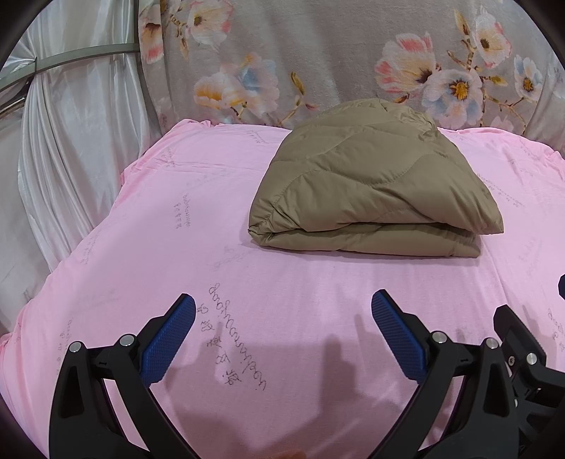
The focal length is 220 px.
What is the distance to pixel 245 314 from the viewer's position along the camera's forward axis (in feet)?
0.54

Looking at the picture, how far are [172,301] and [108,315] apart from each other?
0.09 m

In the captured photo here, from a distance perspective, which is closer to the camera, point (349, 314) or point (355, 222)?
point (349, 314)

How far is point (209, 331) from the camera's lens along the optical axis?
15.5 cm

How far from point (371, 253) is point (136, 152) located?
63.7 cm

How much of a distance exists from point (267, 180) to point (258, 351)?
0.17 metres

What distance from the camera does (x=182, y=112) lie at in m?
0.61

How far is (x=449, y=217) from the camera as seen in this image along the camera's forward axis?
0.14 metres

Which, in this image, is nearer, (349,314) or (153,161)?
(349,314)

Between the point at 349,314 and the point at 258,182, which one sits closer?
the point at 349,314

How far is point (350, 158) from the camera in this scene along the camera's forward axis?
18.7 centimetres

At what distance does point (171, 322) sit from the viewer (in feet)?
0.27

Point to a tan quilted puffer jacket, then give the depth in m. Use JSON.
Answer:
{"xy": [371, 184], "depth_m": 0.165}

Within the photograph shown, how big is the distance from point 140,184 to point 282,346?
46.6 centimetres

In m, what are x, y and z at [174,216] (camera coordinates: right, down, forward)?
(-0.170, -0.020, 0.315)

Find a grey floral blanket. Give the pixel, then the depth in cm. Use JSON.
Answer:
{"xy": [318, 60], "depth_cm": 42.2}

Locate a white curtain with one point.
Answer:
[71,148]

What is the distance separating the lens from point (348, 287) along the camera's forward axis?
0.561 ft

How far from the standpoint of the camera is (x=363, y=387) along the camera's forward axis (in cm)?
10.5

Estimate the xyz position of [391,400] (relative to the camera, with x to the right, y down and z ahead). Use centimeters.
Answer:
(6.9, 10.8, 9.2)

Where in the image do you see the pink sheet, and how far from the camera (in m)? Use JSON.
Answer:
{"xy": [198, 219], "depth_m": 0.295}
